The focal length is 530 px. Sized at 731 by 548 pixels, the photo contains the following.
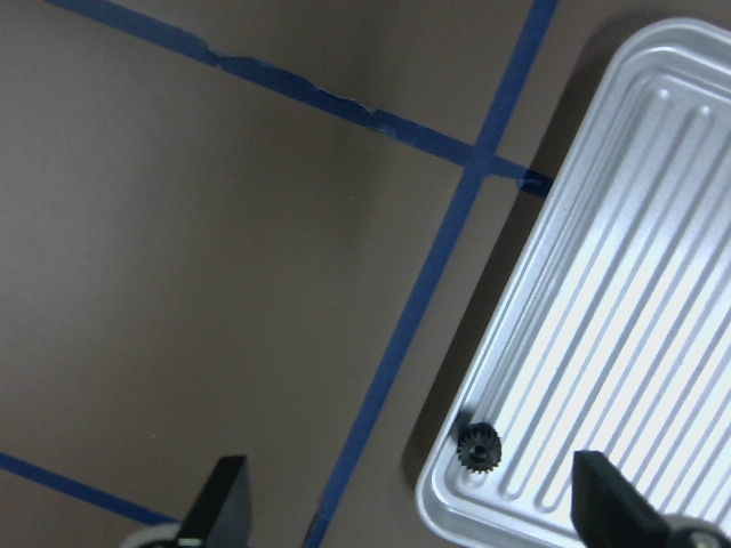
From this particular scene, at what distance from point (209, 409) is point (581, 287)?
19.3 centimetres

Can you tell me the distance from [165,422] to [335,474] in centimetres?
9.3

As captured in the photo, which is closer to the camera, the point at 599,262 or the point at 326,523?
the point at 599,262

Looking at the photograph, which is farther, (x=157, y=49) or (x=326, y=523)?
(x=326, y=523)

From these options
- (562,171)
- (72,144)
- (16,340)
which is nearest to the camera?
(562,171)

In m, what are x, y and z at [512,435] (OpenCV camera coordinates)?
(0.069, 0.082, 0.262)

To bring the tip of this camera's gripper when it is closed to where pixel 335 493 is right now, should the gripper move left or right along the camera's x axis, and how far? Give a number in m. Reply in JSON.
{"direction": "left", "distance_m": 0.030}

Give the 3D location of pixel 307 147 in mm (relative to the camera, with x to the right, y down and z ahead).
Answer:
(-29, -55, 238)

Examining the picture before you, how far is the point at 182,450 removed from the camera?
27.8 centimetres

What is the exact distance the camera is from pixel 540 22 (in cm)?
22.0

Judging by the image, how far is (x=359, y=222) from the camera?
24.4 centimetres

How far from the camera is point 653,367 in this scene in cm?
25.0

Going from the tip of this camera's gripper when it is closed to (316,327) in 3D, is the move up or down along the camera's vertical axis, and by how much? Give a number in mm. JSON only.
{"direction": "up", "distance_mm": 32}

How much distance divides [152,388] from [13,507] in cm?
11.7

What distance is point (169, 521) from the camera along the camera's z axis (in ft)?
0.947

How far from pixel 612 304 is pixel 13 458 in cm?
32.2

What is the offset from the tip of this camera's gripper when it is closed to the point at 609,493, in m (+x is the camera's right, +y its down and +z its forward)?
(0.044, -0.008, -0.037)

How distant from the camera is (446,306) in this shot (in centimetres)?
25.1

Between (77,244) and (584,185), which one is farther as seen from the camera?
(77,244)

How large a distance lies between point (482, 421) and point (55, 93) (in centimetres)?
25.4

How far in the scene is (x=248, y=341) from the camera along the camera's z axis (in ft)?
0.858

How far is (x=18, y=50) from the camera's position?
23.7 cm

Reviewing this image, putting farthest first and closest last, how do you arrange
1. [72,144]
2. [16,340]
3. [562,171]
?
[16,340]
[72,144]
[562,171]

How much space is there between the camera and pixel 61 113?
24.2cm

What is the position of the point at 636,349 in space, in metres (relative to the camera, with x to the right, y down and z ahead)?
(0.124, 0.037, 0.248)

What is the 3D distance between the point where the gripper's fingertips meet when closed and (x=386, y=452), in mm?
116
